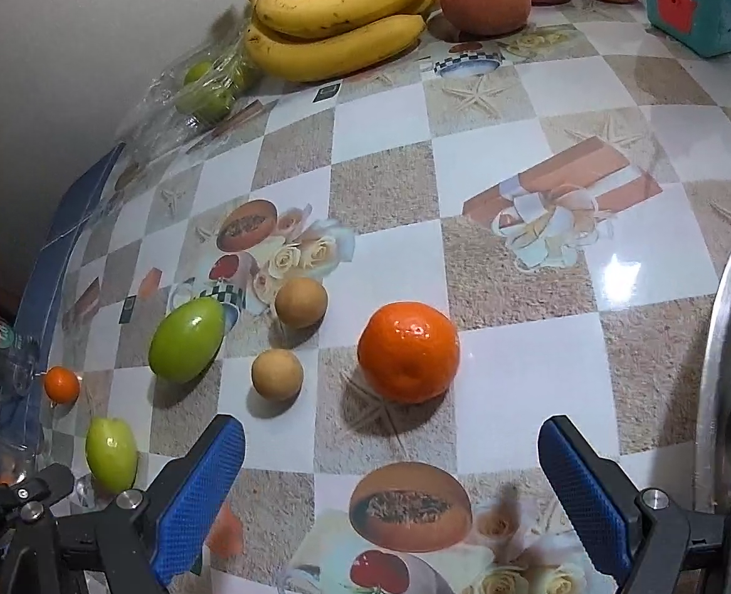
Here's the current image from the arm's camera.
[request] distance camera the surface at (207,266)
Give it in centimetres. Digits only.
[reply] 25.4
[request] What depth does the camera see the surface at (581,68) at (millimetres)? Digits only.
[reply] 195
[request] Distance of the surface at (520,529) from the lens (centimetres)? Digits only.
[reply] 12.0
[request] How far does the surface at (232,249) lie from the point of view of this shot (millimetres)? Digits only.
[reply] 250
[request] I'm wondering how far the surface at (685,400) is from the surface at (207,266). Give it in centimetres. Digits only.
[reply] 28.6
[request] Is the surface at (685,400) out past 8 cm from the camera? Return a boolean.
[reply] true
